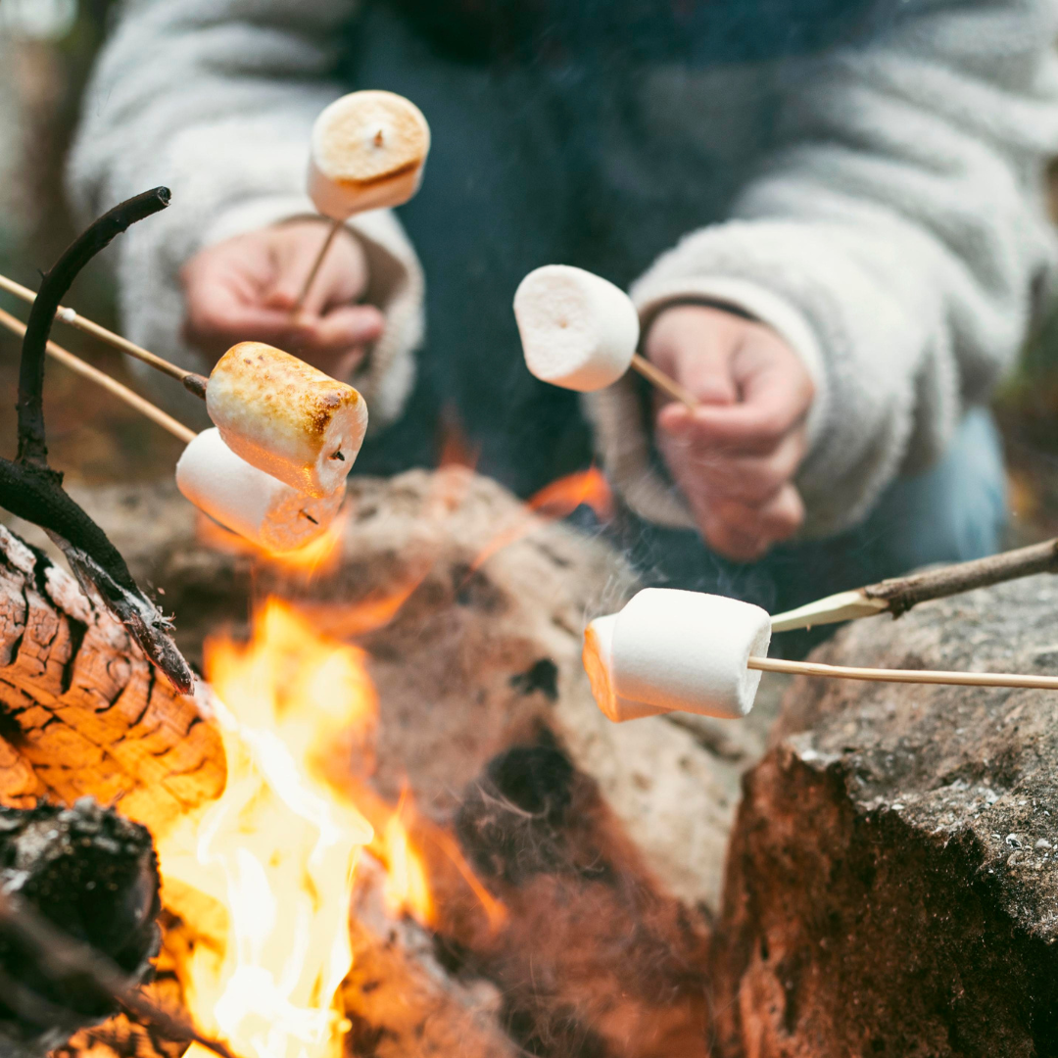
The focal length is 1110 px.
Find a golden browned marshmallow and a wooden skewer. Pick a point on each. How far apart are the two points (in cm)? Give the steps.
Golden browned marshmallow: at (286, 415), depth ~ 24.2 cm
Wooden skewer: at (316, 265), depth ~ 34.3 cm
Gap in the image plane ~ 5.8 cm
Depth gap = 34.3 - 24.2 = 10.1 cm
Distance = sqrt(gap in the image plane**2 + depth gap**2) = sqrt(5.8**2 + 10.1**2) = 11.6 cm
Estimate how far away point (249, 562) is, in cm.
43.1
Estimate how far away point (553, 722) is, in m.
0.384
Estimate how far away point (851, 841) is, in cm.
31.0
